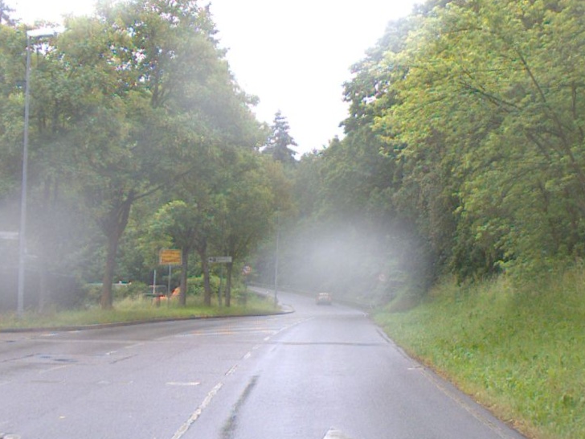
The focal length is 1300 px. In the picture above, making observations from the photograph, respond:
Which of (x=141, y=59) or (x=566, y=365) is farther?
(x=141, y=59)

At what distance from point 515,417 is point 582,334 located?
10.2 metres

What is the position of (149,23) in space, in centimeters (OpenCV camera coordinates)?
(-559, -729, 5129)

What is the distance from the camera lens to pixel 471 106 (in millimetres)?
29903

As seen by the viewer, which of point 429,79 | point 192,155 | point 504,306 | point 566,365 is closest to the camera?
point 566,365

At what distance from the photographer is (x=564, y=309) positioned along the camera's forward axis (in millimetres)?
29736

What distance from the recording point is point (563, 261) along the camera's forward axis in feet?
111

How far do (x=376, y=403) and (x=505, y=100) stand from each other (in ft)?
44.6

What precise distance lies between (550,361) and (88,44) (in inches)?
956

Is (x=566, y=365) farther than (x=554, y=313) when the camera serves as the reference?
No

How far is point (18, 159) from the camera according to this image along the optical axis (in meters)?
41.2

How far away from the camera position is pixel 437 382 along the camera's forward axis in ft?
63.8

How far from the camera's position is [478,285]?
170 ft

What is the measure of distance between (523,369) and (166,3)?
3443cm

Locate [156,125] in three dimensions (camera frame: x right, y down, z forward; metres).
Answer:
(-5.24, -3.42, 50.49)

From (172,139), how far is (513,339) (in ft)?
75.3

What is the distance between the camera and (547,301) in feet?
107

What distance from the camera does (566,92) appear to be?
32.2m

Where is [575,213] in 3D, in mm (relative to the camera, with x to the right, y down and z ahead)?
(7769, -149, 35416)

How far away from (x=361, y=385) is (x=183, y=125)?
33.8 m

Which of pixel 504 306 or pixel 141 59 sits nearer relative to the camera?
pixel 504 306

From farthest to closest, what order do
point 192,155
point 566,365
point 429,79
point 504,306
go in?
1. point 192,155
2. point 504,306
3. point 429,79
4. point 566,365

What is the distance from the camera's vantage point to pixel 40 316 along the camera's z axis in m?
43.2
